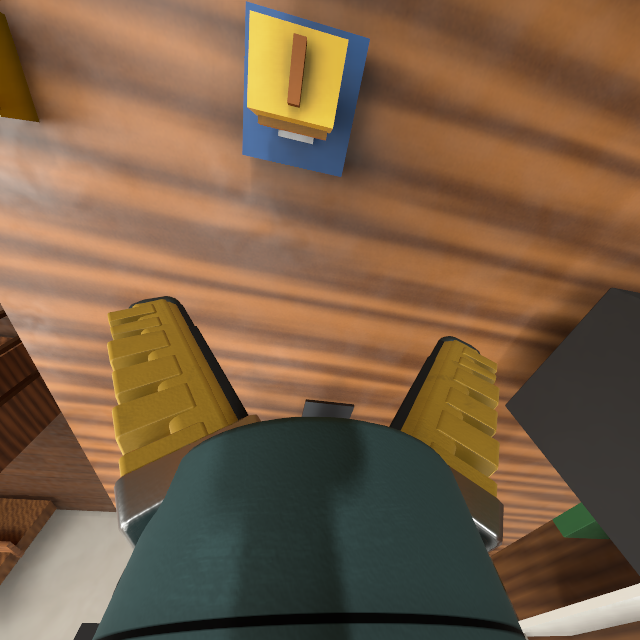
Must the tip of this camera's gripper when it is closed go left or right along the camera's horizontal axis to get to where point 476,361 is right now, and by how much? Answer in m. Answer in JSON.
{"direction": "right", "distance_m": 0.067}

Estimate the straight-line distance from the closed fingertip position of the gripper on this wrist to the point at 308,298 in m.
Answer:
0.18

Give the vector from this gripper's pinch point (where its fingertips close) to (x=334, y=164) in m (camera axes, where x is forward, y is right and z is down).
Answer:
(0.081, 0.015, -0.137)

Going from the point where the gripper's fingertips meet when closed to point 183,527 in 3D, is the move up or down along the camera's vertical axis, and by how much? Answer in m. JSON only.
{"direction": "down", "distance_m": 0.018}

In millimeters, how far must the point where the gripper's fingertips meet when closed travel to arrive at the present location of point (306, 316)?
194

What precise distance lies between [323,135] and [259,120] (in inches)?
1.54

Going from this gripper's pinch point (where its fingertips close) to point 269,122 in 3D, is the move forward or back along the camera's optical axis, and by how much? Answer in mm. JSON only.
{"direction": "forward", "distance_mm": 31}

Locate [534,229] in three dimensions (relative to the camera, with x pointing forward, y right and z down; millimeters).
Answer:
(260, 226, -95)

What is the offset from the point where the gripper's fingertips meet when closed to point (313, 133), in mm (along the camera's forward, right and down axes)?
(34, -1, -126)

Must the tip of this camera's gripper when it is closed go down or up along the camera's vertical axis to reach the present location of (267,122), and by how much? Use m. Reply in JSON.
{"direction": "up", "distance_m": 0.130}

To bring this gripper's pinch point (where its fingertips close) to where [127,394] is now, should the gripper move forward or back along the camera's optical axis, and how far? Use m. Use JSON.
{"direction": "back", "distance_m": 0.056}

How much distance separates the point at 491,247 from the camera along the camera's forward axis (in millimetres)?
270

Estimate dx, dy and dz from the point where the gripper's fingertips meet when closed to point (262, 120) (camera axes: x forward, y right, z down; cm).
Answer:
(3.0, -3.1, -13.1)

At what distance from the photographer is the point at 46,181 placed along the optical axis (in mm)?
225

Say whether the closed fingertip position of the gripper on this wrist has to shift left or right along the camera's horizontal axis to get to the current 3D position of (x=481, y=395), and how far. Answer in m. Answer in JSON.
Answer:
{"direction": "right", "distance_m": 0.058}

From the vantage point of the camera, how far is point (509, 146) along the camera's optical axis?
0.724 ft

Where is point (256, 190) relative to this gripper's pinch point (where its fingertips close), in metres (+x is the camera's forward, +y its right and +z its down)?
(0.116, -0.057, -0.134)

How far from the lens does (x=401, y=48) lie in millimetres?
186
